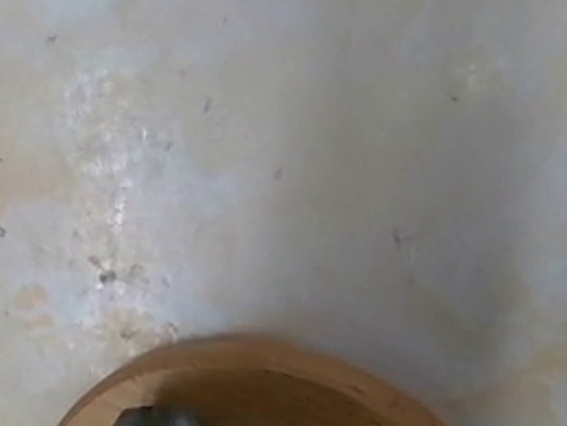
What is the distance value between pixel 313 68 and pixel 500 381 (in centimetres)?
5.2

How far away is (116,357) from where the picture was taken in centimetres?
15.6

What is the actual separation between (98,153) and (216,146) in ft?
0.07

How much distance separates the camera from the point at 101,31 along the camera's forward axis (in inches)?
5.76

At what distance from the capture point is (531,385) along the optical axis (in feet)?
0.45

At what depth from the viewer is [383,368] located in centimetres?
14.2

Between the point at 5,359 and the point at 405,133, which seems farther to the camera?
the point at 5,359

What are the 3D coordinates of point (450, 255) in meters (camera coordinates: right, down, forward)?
(0.023, 0.006, 0.136)

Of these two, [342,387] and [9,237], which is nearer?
[342,387]

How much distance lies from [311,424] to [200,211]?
37 millimetres

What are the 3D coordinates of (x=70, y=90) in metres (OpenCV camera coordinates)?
(-0.034, -0.019, 0.150)

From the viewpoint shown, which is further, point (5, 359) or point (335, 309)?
point (5, 359)

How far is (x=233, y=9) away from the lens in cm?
13.9

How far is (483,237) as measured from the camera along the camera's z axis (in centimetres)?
13.4

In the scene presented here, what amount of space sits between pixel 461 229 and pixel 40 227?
0.227 ft

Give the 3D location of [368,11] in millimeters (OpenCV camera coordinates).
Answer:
(11, -27, 134)

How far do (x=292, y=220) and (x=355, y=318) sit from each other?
0.02m

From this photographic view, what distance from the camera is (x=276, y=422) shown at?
142 millimetres

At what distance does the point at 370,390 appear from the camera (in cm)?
14.0

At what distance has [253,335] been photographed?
0.15 meters
